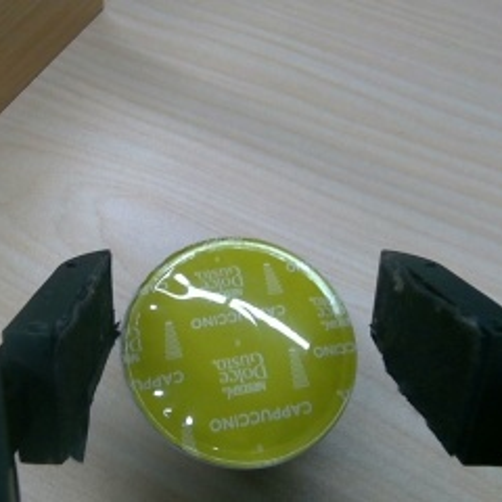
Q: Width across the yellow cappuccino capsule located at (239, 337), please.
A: To grasp the yellow cappuccino capsule located at (239, 337), the gripper must open about 4.3cm.
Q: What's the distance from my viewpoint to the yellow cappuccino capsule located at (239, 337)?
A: The yellow cappuccino capsule located at (239, 337) is at a depth of 8.5cm.
